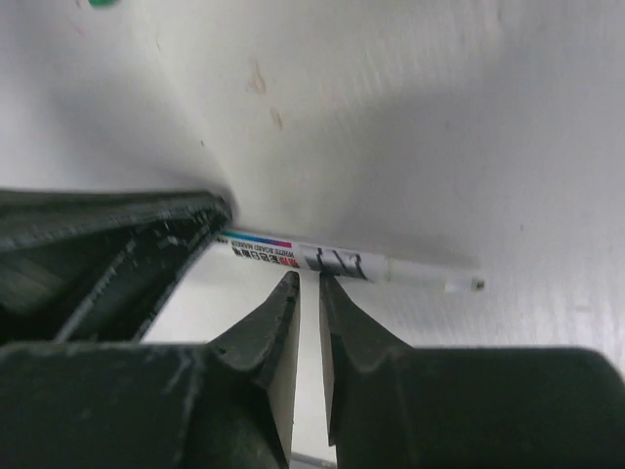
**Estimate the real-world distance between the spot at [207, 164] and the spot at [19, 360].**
124 millimeters

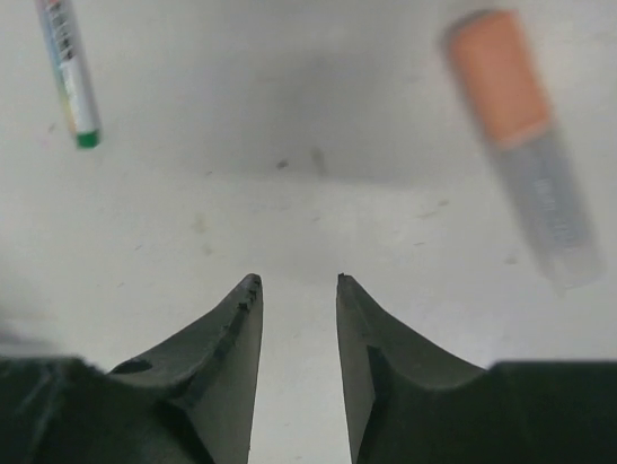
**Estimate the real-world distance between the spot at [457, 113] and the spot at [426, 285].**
81 millimeters

